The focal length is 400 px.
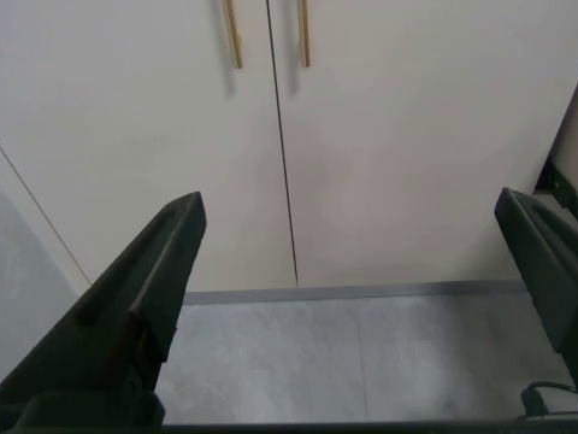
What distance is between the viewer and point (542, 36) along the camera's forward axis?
0.439 meters

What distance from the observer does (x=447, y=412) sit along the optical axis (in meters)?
0.653

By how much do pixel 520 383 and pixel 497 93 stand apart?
0.529m

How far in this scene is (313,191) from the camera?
1.958ft

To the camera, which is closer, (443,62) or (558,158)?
(443,62)

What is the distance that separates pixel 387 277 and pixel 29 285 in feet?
2.002

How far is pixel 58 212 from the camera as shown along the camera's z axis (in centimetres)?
63.9

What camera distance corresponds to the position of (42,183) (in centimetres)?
60.4

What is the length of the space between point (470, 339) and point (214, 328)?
0.519 meters

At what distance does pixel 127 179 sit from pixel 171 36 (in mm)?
226

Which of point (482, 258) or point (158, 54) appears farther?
point (482, 258)

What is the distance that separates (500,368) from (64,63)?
0.843m

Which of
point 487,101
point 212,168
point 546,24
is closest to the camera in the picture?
point 546,24

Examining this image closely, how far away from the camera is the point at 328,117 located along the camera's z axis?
0.517 metres

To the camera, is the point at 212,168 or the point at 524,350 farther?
the point at 524,350

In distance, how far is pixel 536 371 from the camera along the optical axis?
0.687 meters

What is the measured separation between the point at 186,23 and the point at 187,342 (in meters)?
0.589

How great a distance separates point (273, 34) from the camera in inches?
17.77

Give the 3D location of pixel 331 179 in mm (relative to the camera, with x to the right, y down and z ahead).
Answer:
(64, -57, 582)

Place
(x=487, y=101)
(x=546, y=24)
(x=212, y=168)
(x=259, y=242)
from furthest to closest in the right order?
(x=259, y=242) → (x=212, y=168) → (x=487, y=101) → (x=546, y=24)

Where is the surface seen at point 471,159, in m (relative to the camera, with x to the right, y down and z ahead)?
(0.269, -0.085, 0.554)

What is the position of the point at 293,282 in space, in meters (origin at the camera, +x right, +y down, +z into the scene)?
(0.009, 0.124, 0.741)

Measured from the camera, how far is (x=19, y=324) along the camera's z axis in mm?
646
